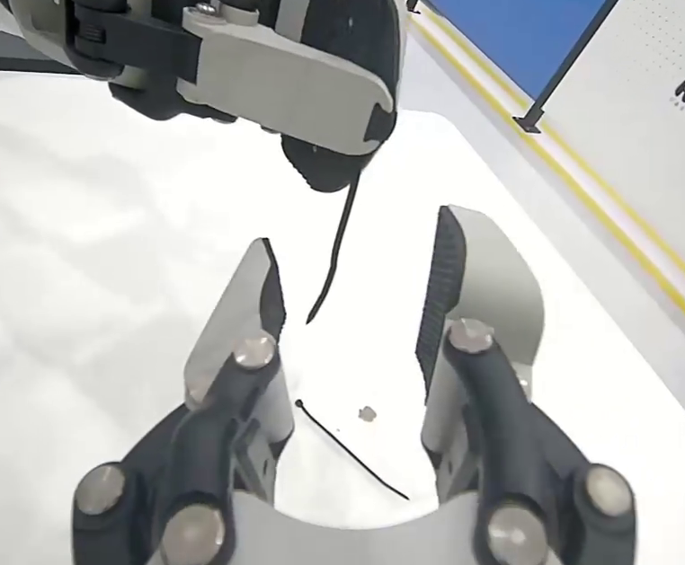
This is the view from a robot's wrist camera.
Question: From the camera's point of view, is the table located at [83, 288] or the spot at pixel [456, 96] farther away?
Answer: spot at pixel [456, 96]

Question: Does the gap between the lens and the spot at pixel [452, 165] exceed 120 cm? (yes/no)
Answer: no

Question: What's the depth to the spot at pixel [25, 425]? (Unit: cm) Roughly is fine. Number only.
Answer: 26

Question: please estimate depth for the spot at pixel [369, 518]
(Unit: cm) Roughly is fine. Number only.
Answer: 30

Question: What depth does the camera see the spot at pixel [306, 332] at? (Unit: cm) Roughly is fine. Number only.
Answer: 35

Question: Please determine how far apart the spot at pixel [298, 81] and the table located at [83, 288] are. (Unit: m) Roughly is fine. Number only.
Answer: 0.27

